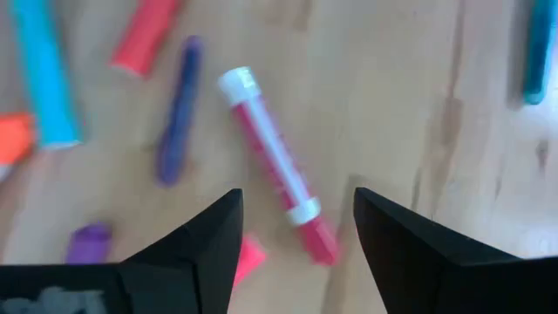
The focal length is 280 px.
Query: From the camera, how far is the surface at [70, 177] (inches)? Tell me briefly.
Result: Approximately 6.3 inches.
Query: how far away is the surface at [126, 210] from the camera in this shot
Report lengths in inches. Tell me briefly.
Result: About 6.4 inches.
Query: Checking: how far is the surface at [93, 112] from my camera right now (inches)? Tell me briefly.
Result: It's roughly 6.5 inches from the lens.
